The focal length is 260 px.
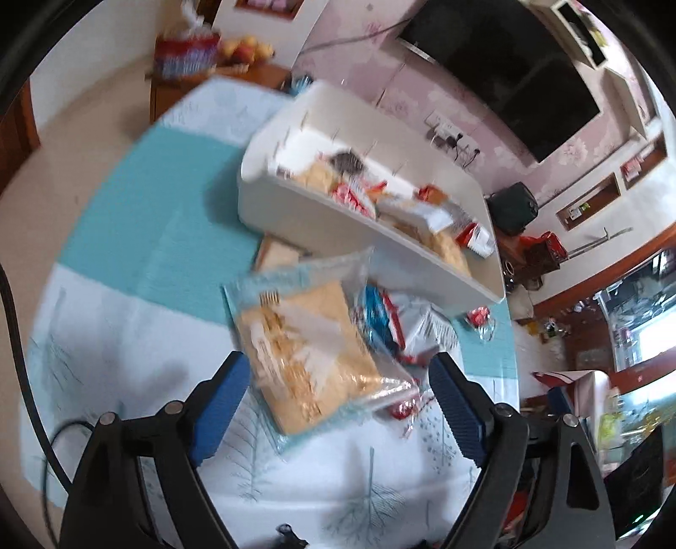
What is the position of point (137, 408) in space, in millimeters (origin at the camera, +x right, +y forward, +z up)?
(-156, 143, -96)

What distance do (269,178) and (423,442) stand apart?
30.1 centimetres

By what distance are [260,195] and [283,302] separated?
89mm

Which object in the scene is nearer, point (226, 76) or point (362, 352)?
point (362, 352)

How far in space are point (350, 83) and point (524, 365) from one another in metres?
2.270

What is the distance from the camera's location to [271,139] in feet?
0.773

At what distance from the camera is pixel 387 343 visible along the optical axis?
215 millimetres

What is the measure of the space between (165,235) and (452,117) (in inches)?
55.84

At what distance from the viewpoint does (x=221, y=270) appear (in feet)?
0.728

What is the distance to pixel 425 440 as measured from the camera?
0.243 metres

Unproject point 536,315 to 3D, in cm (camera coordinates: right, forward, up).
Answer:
(159.0, 160.6, -22.7)

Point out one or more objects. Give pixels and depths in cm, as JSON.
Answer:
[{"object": "cream plastic bin", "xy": [321, 220], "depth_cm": 21.0}]

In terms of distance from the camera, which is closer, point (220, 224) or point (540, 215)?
point (220, 224)

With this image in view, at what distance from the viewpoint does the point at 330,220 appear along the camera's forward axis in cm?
20.9

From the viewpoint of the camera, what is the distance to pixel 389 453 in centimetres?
22.0

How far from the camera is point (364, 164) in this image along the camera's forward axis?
0.356 m

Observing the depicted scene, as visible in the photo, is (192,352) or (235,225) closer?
(192,352)

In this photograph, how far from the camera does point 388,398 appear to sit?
0.218 metres
